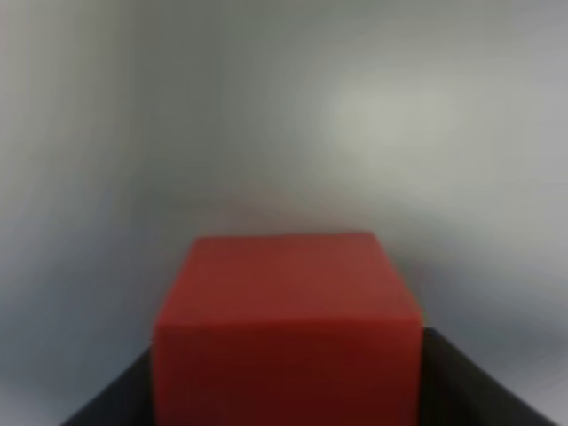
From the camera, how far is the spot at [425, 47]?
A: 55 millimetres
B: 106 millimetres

B: 106 millimetres

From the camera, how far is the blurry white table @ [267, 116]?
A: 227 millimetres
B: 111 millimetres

B: 111 millimetres

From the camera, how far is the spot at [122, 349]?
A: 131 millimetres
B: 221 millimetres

A: 131 millimetres

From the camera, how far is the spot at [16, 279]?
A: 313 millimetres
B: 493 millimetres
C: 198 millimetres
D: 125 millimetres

D: 125 millimetres

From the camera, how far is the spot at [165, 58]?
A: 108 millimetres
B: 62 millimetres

A: 108 millimetres

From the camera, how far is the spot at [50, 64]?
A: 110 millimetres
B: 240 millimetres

A: 110 millimetres

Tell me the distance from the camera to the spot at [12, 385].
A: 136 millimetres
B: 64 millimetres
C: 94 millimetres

A: 136 millimetres

